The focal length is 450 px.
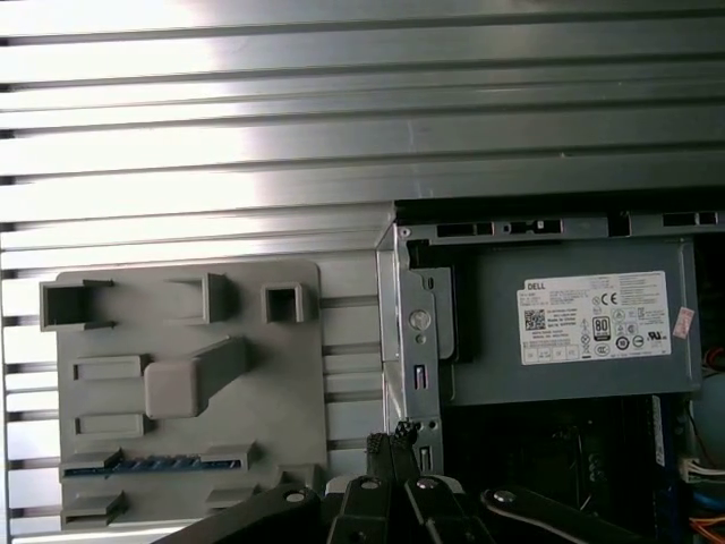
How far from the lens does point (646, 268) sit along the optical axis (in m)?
0.23

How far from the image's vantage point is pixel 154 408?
231 millimetres

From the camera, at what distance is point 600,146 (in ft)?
1.27

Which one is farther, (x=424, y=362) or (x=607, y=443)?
(x=607, y=443)

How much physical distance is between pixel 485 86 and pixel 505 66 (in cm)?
2.6

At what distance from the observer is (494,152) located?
38.6 centimetres

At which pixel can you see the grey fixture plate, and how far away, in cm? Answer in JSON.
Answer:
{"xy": [289, 375], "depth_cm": 37.2}

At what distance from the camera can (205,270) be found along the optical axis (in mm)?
376

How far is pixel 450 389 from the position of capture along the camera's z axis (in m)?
0.22

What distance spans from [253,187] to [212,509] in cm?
26.5

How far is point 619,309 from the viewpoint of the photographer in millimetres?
225

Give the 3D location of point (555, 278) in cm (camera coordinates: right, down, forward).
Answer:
(9.8, 0.0, 22.5)

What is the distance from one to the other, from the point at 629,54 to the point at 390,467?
0.43 metres

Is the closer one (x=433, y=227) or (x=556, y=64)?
(x=433, y=227)

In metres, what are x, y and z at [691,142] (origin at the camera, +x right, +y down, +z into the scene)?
(0.290, -0.119, 0.389)

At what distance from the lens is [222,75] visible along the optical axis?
38.3 centimetres

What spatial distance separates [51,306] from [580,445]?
43.0cm

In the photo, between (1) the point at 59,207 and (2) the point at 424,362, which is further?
(1) the point at 59,207
